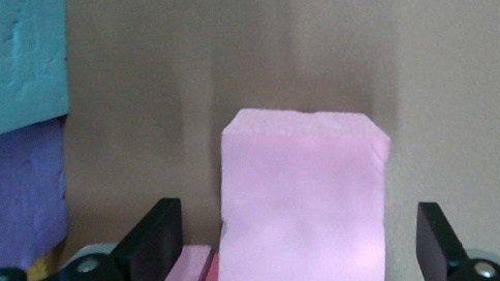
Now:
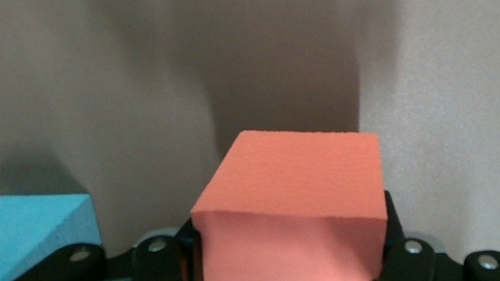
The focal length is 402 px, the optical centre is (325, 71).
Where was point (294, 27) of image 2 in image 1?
out of view
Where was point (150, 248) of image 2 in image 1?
on the gripper
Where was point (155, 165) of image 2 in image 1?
out of view
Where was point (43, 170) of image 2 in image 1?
out of view
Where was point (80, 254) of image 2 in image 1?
on the gripper
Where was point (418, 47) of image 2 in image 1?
out of view
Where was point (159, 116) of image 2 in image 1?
out of view
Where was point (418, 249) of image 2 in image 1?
on the gripper
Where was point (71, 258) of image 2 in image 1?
on the gripper
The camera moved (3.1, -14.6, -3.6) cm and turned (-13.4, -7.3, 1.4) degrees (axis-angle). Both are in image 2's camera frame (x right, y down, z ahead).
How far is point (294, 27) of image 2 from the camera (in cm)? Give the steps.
Same point in image 1: out of view, so can't triangulate
Depth ≈ 18.8 cm
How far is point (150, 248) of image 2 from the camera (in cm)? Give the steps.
Same point in image 1: it moves with the camera, so can't triangulate
Depth ≈ 11.3 cm
